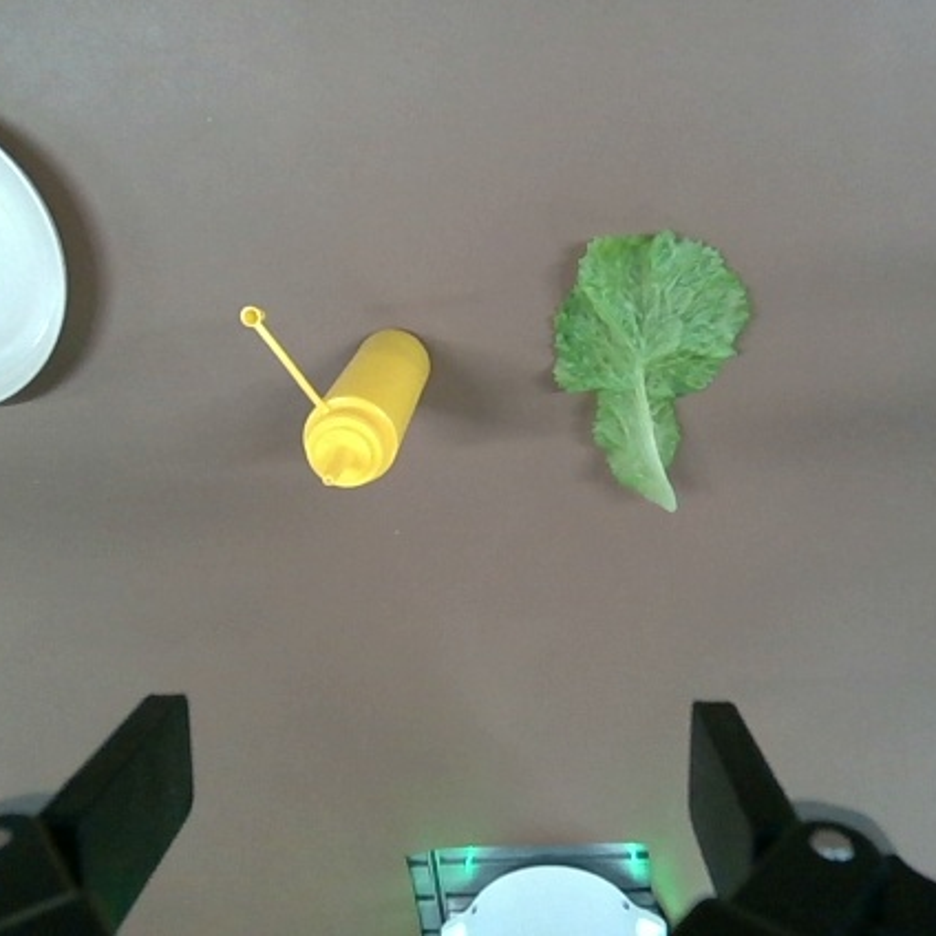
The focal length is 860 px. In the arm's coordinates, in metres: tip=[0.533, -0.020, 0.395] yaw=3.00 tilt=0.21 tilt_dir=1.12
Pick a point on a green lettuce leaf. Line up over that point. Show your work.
Green lettuce leaf: pixel (647, 323)
Spot straight below the gripper: (519, 310)
Offset right in the picture ≈ 0.079 m
Offset up in the picture ≈ -0.003 m
Picture right, in the arm's axes = (cos(yaw), sin(yaw)) = (cos(3.00), sin(3.00)) = (-0.990, 0.141)
Picture up, in the arm's axes = (-sin(yaw), cos(yaw)) = (-0.141, -0.990)
Move = offset right · picture right + offset up · picture up = 0.079 · (-0.990, 0.141) + (-0.003) · (-0.141, -0.990) = (-0.078, 0.014) m
Target = tip + move = (0.533, -0.020) + (-0.078, 0.014) = (0.455, -0.006) m
Length of the move = √((-0.078)² + 0.014²) = 0.079 m
Lined up before the move (within 0.02 m)? 0.079 ≥ 0.02, so no
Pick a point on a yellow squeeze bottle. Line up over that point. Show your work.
Yellow squeeze bottle: pixel (354, 429)
Spot straight below the gripper: (519, 310)
Offset right in the picture ≈ -0.074 m
Offset up in the picture ≈ -0.028 m
Picture right, in the arm's axes = (cos(yaw), sin(yaw)) = (cos(3.00), sin(3.00)) = (-0.990, 0.141)
Picture up, in the arm's axes = (-sin(yaw), cos(yaw)) = (-0.141, -0.990)
Move = offset right · picture right + offset up · picture up = -0.074 · (-0.990, 0.141) + (-0.028) · (-0.141, -0.990) = (0.077, 0.017) m
Target = tip + move = (0.533, -0.020) + (0.077, 0.017) = (0.610, -0.003) m
Length of the move = √(0.077² + 0.017²) = 0.079 m
Lined up before the move (within 0.02 m)? 0.079 ≥ 0.02, so no
